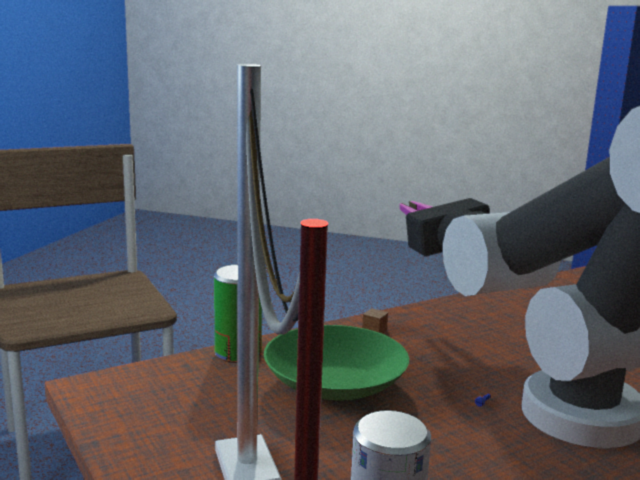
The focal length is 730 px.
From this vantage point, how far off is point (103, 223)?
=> ~4396 millimetres
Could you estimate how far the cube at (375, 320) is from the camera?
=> ~1096 millimetres
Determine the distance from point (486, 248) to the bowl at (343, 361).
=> ~250 millimetres
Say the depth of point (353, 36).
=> ~4026 millimetres
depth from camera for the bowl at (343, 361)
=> ~1001 millimetres
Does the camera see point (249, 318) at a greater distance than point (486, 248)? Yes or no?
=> No
